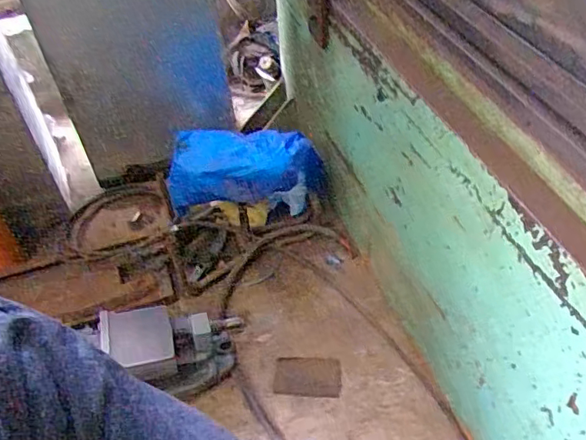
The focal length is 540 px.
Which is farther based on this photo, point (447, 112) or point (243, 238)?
point (243, 238)

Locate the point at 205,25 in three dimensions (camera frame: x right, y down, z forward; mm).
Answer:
(-185, -411, 1134)

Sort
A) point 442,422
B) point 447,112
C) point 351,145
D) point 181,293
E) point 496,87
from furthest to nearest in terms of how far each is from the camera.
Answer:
point 181,293 > point 351,145 > point 442,422 > point 447,112 > point 496,87

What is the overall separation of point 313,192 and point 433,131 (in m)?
0.490

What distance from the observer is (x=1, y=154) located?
3.594 ft

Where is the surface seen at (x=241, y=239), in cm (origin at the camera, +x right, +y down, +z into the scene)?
(-11.2, 4.2, 115.4)

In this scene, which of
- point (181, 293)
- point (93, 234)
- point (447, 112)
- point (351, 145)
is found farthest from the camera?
point (93, 234)

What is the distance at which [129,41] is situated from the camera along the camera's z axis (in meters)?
1.129

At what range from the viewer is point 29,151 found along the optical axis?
1.146 meters

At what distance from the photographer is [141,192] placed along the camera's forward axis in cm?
129.1

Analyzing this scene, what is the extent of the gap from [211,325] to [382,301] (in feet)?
1.133

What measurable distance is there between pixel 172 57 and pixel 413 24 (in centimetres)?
57.6

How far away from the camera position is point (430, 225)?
0.780 meters

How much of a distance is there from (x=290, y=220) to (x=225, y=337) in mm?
322

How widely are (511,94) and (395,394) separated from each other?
1.828ft

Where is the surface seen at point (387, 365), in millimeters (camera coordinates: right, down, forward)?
(170, 262, 966)

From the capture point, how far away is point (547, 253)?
53.4 cm

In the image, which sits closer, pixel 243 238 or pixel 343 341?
pixel 343 341

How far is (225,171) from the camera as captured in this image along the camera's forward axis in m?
1.056

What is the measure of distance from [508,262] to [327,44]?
1.891 feet

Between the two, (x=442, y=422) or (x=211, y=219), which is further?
(x=211, y=219)

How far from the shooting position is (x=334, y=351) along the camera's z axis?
39.52 inches

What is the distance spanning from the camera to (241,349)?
101.5cm
